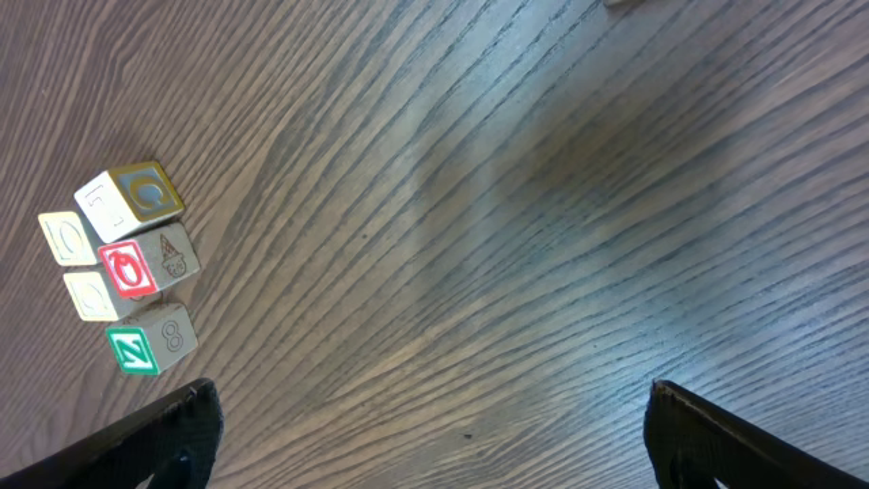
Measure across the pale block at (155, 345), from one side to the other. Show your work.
Real size ≈ 3.8 cm
Edge pixels: (140, 311), (166, 368)
Size in the image = √((166 − 140)² + (368 − 311)²) = 63 px
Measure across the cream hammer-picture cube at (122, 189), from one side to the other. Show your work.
Real size ≈ 3.2 cm
Edge pixels: (112, 168), (142, 228)
Size in the image = √((142 − 112)² + (228 − 168)²) = 67 px
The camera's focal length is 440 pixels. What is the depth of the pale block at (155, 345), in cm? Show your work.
Distance = focal length × real size ÷ size in the image = 440 × 3.8 ÷ 63 = 26.5 cm
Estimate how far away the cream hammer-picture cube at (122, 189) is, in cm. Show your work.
Distance = focal length × real size ÷ size in the image = 440 × 3.2 ÷ 67 = 21.0 cm
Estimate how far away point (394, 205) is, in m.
0.20
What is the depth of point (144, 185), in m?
0.22
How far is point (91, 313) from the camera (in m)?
0.25
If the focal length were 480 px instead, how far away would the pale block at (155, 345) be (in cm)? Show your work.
Distance = focal length × real size ÷ size in the image = 480 × 3.8 ÷ 63 = 29.0 cm
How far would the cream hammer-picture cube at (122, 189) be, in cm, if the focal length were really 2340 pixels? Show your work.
Distance = focal length × real size ÷ size in the image = 2340 × 3.2 ÷ 67 = 111.8 cm
